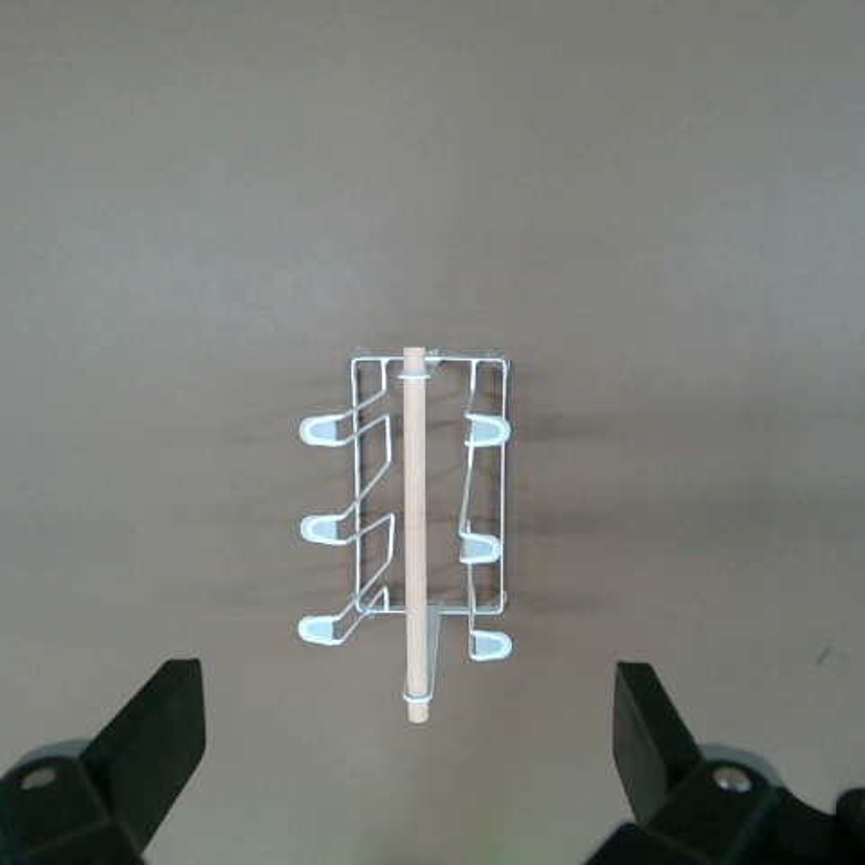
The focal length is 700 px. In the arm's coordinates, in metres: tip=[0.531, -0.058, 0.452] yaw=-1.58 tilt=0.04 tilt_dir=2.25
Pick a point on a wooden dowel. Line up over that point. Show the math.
Wooden dowel: pixel (413, 355)
Where the gripper would land: (458, 451)
Offset right in the image: about -0.022 m
Offset up in the image: about 0.083 m
Image right, in the arm's axes = (cos(yaw), sin(yaw)) = (cos(-1.58), sin(-1.58)) = (-0.009, -1.000)
Image up, in the arm's axes = (-sin(yaw), cos(yaw)) = (1.000, -0.009)
Move = offset right * image right + offset up * image up = -0.022 * (-0.009, -1.000) + 0.083 * (1.000, -0.009) = (0.083, 0.021) m
Target = tip + move = (0.531, -0.058) + (0.083, 0.021) = (0.614, -0.037) m
Length of the move = sqrt(0.083^2 + 0.021^2) = 0.086 m
Lined up before the move (within 0.02 m)? 0.086 >= 0.02, so no
